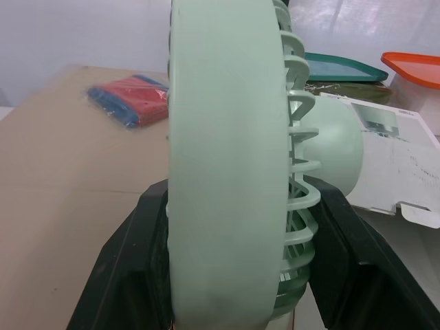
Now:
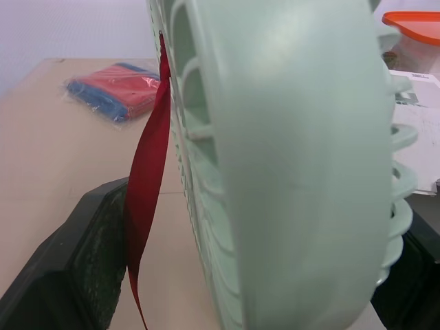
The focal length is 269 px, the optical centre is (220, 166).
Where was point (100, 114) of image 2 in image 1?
[113, 119]
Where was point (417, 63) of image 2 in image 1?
[410, 100]
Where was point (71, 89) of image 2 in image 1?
[90, 94]
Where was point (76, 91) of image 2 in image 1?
[95, 96]
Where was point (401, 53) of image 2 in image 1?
[398, 90]
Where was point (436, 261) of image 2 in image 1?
on the gripper
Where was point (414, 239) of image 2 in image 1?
on the gripper
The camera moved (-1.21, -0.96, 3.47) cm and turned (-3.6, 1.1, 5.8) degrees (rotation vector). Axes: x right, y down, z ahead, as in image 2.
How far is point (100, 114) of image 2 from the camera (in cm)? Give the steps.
Same point in image 1: (113, 119)
Lens distortion: small
Without the rotation = (113, 119) rotated by (3.6, -1.1, -5.8) degrees = (100, 113)
Disparity in y = 113 - 114 = -1 px, too small to triangulate
Estimated depth ≈ 41.5 cm
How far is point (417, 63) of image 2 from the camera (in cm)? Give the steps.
Same point in image 1: (410, 100)
Lens distortion: too large to triangulate
Estimated depth ≈ 49.4 cm
